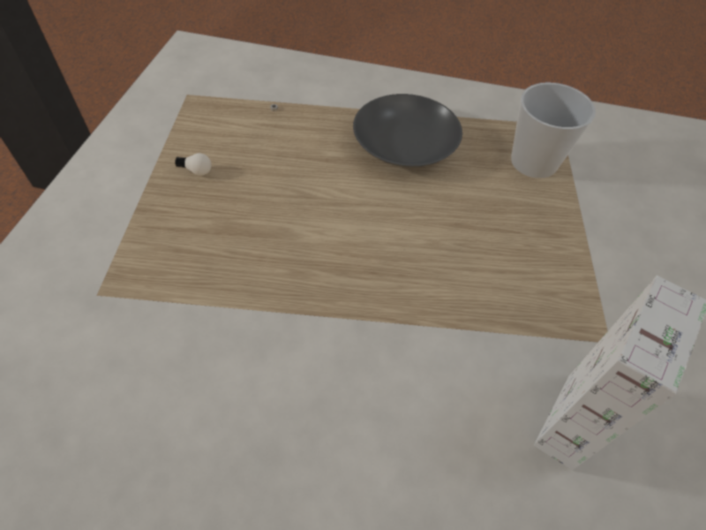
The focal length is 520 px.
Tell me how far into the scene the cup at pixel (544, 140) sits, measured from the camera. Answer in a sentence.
The cup at pixel (544, 140) is at a depth of 635 mm.
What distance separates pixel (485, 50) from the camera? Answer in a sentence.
The distance from the camera to pixel (485, 50) is 2452 mm.
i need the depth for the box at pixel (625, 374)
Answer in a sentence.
The depth of the box at pixel (625, 374) is 347 mm.
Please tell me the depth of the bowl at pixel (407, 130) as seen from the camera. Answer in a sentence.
The distance between the lens and the bowl at pixel (407, 130) is 739 mm.
